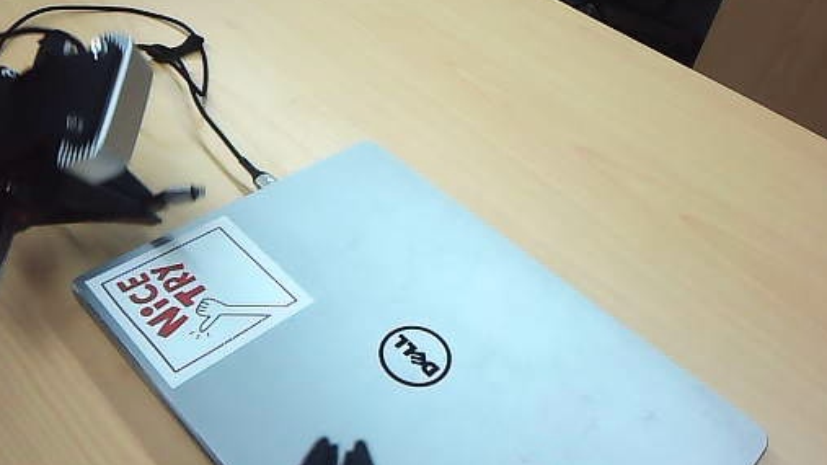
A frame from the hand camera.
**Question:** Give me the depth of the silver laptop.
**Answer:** 43 cm

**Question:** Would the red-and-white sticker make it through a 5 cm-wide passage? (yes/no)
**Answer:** no

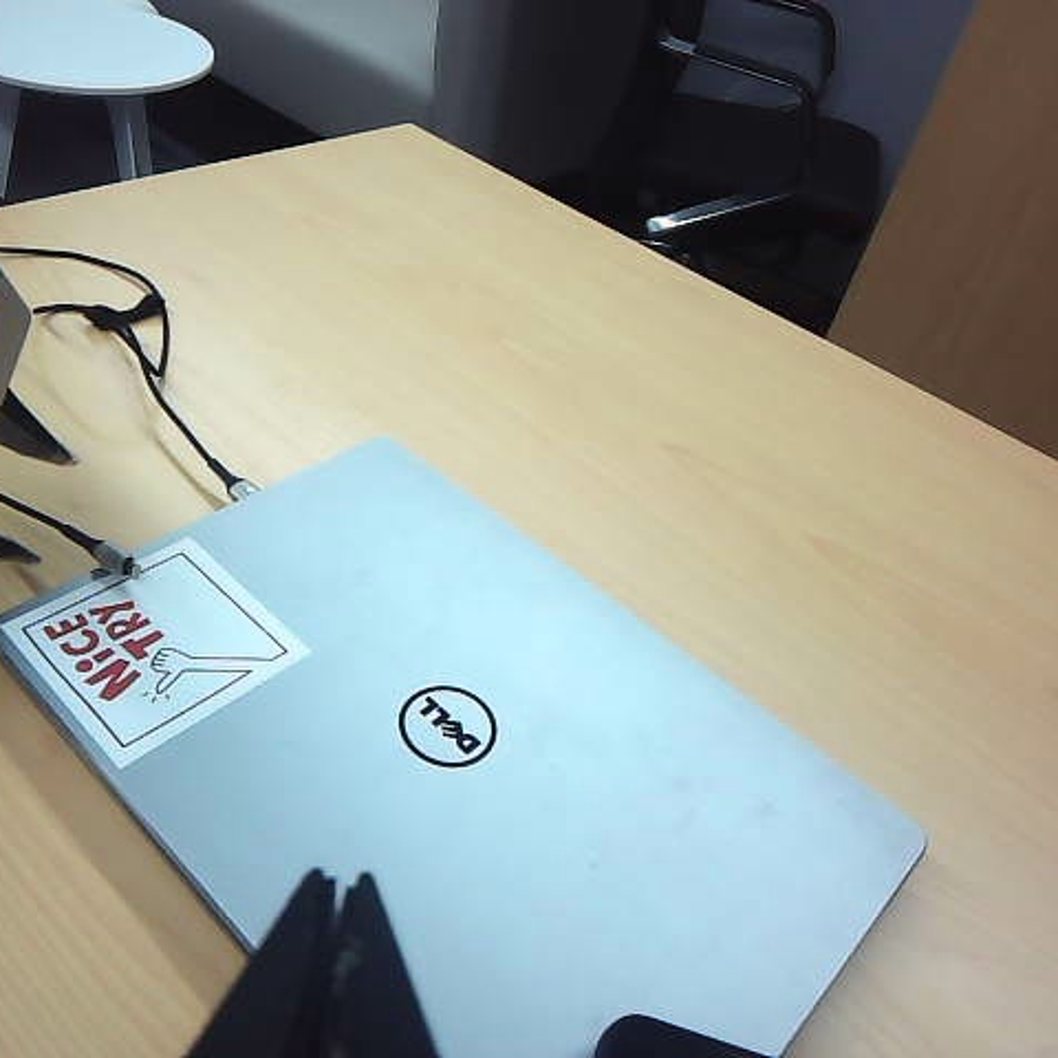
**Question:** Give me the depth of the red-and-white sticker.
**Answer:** 41 cm

